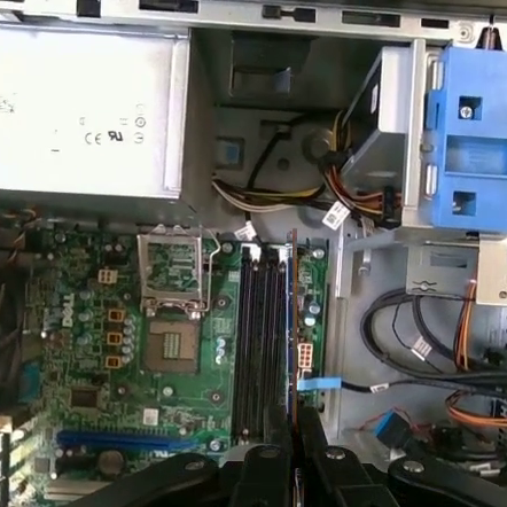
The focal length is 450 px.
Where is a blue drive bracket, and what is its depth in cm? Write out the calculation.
Location: (478, 109)
Edges: (471, 230), (481, 50)
Size in the image = sqrt((481 - 471)**2 + (230 - 50)**2) = 180 px
Physical size ~ 8.1 cm
Distance = focal length * physical size / size in the image = 450 * 8.1 / 180 = 20.2 cm
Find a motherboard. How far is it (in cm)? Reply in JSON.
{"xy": [143, 326], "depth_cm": 35.7}
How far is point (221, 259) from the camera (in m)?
0.36
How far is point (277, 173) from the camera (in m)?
0.36
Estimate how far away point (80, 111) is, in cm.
21.3
